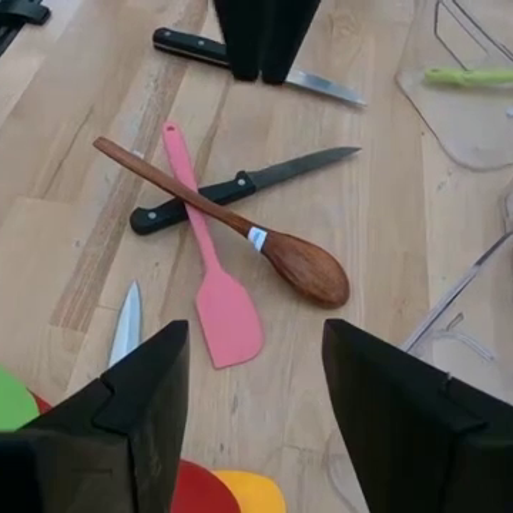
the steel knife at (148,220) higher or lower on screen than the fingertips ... Higher.
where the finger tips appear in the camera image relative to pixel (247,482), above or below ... Above.
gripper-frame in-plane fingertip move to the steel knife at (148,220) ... Left 6 cm, down 4 cm.
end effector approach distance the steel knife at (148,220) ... 24 cm.
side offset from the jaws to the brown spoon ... Right 6 cm.
